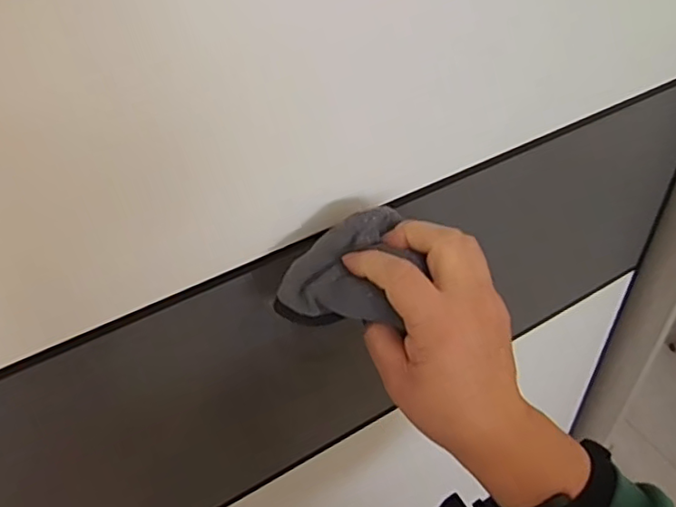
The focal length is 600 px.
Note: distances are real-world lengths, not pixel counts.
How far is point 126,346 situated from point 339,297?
1.583ft

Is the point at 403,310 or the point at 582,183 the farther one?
the point at 582,183

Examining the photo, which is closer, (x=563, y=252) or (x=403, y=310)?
(x=403, y=310)

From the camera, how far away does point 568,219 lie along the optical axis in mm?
677

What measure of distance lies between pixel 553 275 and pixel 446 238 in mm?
433

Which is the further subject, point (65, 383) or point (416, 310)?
point (65, 383)

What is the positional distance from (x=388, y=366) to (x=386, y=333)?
1.9 cm

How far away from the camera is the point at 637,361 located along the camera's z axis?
76.6cm

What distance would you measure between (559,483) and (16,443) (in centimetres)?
56.9

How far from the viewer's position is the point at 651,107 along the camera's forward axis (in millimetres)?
564

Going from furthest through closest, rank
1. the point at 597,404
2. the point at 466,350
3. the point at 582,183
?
the point at 597,404, the point at 582,183, the point at 466,350

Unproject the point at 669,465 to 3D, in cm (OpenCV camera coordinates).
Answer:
(77.5, 49.7, 133.9)

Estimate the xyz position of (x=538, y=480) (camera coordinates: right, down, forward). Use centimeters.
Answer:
(10.8, 12.2, 31.1)

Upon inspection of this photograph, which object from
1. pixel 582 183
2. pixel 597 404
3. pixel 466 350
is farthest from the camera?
pixel 597 404

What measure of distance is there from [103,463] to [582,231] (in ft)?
1.990

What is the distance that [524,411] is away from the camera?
33.4 centimetres

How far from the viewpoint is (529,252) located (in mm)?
718

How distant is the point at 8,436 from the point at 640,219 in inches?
27.50

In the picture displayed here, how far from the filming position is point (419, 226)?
13.29 inches

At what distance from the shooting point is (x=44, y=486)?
653mm

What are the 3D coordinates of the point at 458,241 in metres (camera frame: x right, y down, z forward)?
(0.067, -0.006, 0.329)

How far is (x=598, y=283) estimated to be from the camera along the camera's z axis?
0.680 metres

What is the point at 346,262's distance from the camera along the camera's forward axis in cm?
34.6
